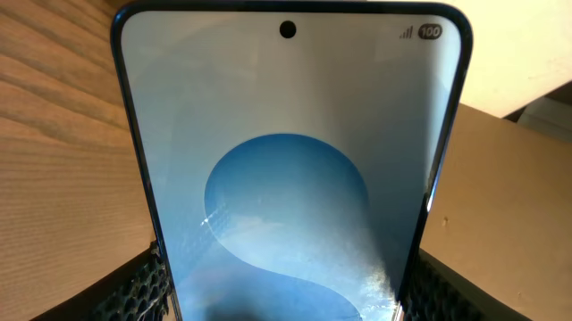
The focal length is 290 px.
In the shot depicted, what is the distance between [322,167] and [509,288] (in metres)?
0.842

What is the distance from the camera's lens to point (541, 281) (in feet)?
2.145

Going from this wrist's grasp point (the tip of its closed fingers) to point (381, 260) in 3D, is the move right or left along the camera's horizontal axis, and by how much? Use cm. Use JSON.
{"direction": "right", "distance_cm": 2.8}

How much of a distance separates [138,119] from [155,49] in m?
0.018

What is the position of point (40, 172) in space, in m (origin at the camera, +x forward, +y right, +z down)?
(0.180, -0.155, 0.007)

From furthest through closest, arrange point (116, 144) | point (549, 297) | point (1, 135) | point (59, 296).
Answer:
point (549, 297)
point (59, 296)
point (116, 144)
point (1, 135)

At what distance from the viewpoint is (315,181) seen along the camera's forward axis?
0.076 metres

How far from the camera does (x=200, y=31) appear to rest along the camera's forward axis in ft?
0.203

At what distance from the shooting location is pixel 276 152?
7.3 cm

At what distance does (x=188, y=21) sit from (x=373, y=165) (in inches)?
2.11

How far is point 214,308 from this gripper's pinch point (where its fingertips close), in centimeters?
2.8

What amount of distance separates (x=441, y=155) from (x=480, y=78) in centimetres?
65.4

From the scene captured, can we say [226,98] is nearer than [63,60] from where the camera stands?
Yes

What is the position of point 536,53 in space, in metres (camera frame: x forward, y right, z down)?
(0.440, 0.380, -0.164)

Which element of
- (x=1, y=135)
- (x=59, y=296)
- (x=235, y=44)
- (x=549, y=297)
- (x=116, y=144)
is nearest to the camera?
(x=235, y=44)

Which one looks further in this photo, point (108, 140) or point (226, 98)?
point (108, 140)

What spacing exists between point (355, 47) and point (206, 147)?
0.042 m

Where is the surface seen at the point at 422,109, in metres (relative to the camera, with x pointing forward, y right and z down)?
(0.066, 0.030, -0.012)

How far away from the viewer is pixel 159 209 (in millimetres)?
80

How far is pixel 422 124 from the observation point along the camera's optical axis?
67 mm

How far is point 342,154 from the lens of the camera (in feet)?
0.236

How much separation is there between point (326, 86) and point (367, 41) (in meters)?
0.012

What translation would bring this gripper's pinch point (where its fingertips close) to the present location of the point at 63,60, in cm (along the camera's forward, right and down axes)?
(6.5, -12.4, -9.0)

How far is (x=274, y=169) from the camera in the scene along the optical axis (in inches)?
2.94

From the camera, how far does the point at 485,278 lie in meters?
0.692

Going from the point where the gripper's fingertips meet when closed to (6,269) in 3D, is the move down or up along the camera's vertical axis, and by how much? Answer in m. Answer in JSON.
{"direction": "down", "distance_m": 0.039}

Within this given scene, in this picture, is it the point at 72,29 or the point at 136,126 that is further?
the point at 72,29
